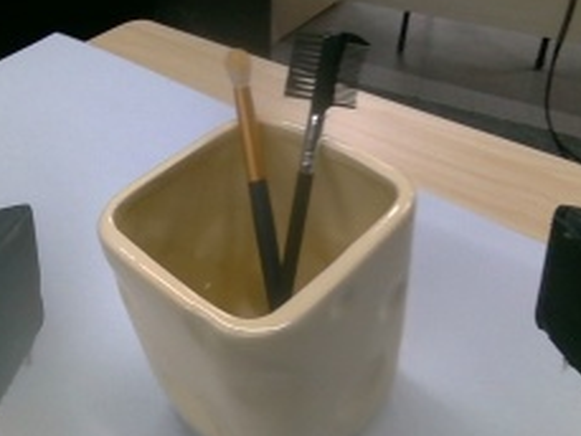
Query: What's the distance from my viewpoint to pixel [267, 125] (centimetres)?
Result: About 20.4 cm
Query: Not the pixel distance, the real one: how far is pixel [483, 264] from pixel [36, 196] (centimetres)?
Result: About 27.8 cm
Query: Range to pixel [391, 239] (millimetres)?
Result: About 164 mm
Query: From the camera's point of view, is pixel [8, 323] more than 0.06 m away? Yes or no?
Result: Yes
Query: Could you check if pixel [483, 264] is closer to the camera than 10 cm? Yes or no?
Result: No
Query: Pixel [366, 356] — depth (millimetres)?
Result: About 185 mm
